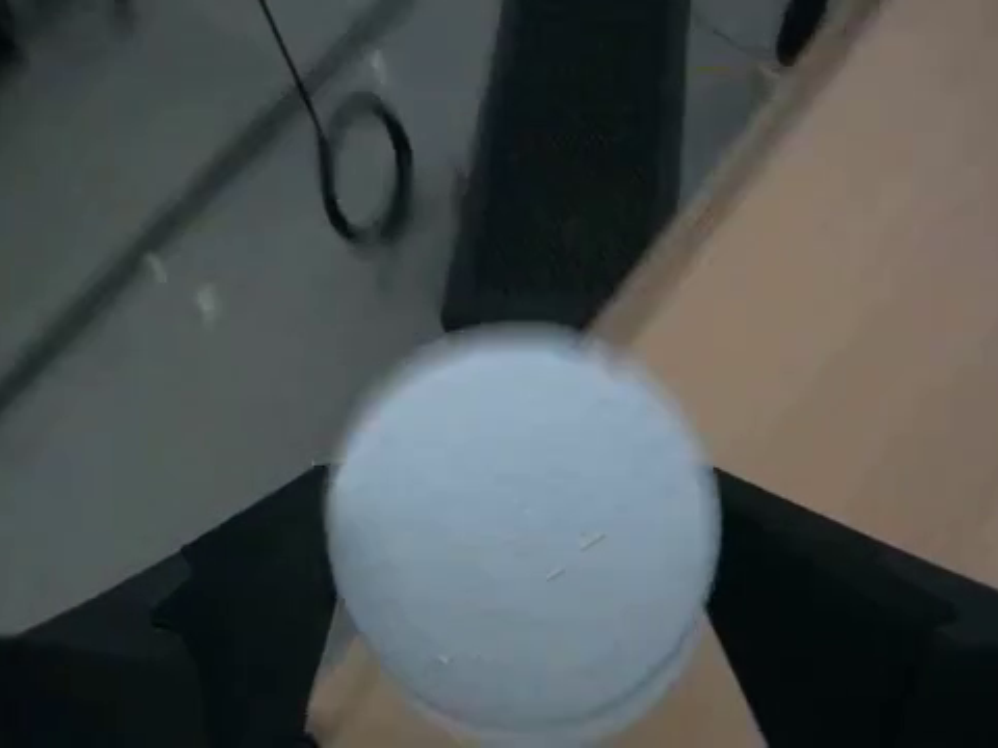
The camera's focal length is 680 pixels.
fingers to the white cap at x=406, y=645 how far
A: 66 mm
B: 16 mm
C: 32 mm
D: 136 mm
=> C
